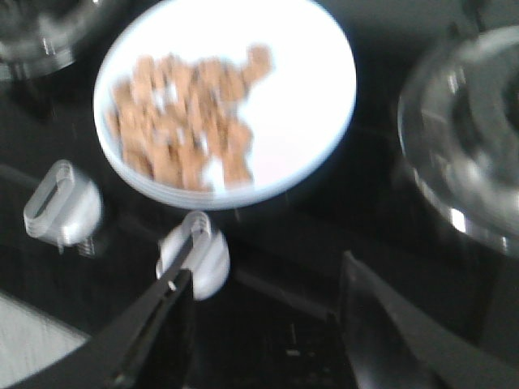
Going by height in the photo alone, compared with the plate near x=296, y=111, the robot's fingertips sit lower.
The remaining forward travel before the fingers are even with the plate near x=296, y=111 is 8 inches.
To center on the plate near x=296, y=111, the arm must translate right.
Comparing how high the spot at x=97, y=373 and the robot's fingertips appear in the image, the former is lower.
